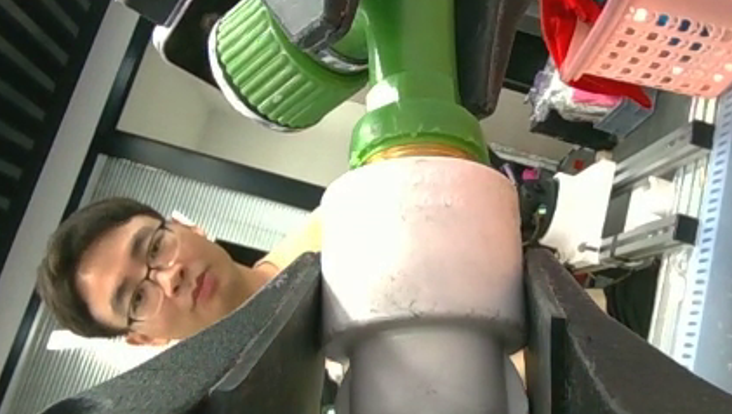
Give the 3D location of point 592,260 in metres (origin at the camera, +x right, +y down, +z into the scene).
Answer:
(0.316, 0.074, 1.018)

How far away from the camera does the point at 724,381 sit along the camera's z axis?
2.087 feet

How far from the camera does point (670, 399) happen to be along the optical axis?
0.236 feet

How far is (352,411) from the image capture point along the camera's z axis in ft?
0.393

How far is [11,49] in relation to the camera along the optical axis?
336.6cm

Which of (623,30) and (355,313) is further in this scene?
(623,30)

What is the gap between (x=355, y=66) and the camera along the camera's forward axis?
0.182 metres

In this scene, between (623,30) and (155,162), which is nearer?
(623,30)

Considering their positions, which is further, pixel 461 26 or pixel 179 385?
pixel 461 26

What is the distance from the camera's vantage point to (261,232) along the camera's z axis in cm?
407.0

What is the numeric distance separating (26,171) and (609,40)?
365.1cm

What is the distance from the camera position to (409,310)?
11.7 centimetres

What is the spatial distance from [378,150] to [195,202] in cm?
401.8

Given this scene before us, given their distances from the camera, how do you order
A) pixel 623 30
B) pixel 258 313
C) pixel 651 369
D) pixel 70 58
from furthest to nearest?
pixel 70 58 → pixel 623 30 → pixel 258 313 → pixel 651 369

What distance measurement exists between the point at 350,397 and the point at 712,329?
654 millimetres

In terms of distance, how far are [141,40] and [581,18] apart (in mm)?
3558

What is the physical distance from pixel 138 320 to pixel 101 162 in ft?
10.631

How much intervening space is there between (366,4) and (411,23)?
0.048 feet

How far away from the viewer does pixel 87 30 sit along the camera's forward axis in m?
3.949

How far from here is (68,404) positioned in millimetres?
77

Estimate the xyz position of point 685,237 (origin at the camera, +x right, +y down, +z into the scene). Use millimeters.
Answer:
(343, 33, 769)

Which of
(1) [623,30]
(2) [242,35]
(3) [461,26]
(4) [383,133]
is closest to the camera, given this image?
(4) [383,133]

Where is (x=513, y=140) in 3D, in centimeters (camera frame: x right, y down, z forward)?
(80.3, -36.2, 396.2)
